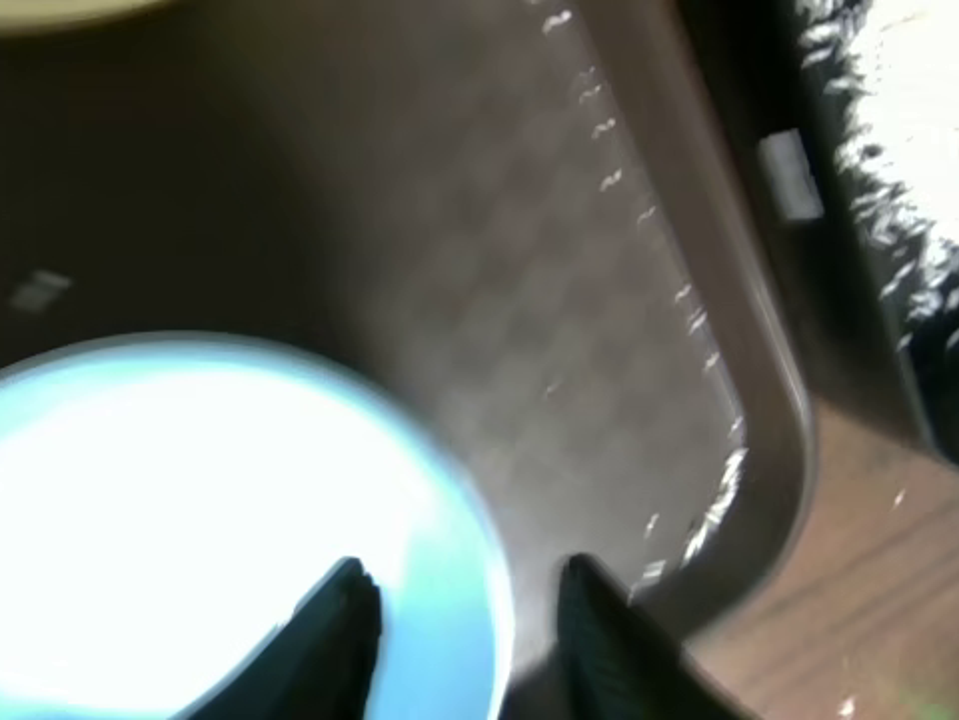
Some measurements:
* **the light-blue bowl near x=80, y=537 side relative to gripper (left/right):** left
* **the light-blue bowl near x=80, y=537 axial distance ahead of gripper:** 1.4 inches
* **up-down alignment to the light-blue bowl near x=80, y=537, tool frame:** 0.8 inches down
